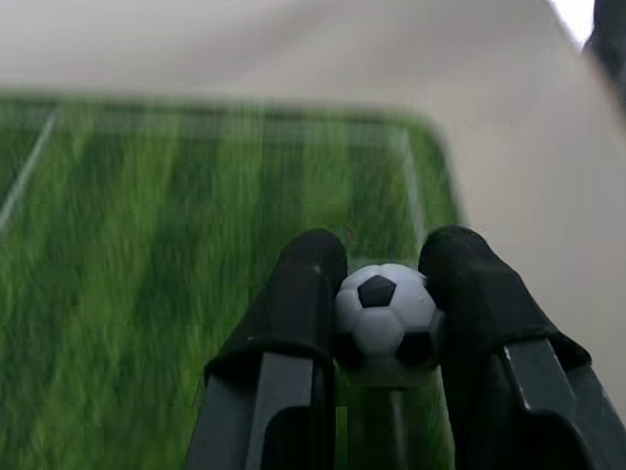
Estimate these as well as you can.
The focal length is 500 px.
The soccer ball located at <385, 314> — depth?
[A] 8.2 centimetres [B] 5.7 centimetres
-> A
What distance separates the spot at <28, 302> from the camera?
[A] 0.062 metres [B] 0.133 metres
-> B
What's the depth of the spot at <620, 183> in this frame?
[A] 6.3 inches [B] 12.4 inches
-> A
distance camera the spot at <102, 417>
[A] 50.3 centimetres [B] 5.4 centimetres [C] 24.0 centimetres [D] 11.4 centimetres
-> D
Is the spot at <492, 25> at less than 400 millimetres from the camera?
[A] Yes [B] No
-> A
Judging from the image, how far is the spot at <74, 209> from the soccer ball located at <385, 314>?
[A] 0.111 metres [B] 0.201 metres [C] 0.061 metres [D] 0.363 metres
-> A
